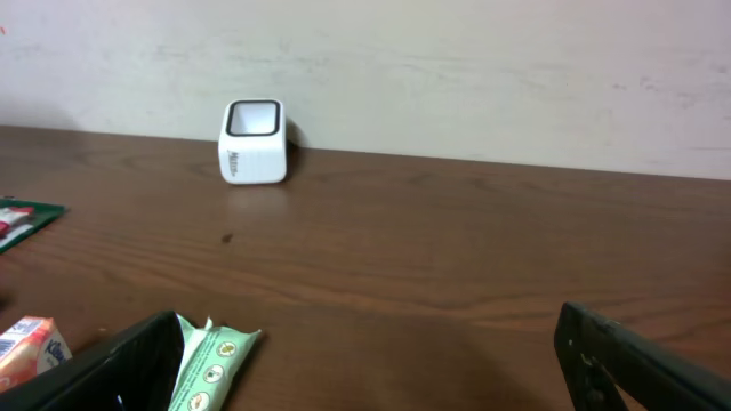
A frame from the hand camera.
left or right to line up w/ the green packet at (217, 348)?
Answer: left
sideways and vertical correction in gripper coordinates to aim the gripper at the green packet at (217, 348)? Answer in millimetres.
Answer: left: 100 mm; down: 125 mm
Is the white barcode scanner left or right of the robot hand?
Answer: left
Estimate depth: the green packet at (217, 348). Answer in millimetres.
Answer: 254 mm
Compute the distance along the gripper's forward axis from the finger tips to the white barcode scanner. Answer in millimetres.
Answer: 405 mm
